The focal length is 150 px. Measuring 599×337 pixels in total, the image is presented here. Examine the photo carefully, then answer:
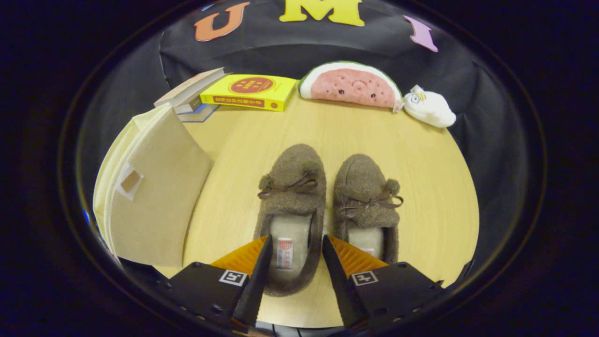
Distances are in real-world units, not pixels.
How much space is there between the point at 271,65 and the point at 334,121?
519 mm

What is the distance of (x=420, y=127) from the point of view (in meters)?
0.36

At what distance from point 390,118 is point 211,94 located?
0.51 metres

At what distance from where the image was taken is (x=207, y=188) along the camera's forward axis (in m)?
0.22

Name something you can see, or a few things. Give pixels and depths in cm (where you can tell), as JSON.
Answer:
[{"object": "desk", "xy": [421, 154], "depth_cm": 28.4}, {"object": "cream storage box", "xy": [154, 196]}]

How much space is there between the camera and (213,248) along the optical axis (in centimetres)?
16.6

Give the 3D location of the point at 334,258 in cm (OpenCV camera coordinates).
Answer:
(2.6, 8.4, 10.4)

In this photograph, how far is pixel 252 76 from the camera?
0.39m

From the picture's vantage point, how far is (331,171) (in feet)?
0.82

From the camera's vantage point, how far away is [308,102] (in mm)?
378

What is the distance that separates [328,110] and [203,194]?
356mm

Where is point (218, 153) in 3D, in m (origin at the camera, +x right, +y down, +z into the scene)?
(-0.173, -0.040, 0.270)

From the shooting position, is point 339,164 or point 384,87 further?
point 384,87

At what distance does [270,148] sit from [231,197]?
0.415ft

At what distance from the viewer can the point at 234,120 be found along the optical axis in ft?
1.08

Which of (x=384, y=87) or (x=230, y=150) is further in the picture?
(x=384, y=87)

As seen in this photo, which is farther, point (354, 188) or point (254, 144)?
point (254, 144)

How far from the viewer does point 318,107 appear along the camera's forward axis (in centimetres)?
36.5
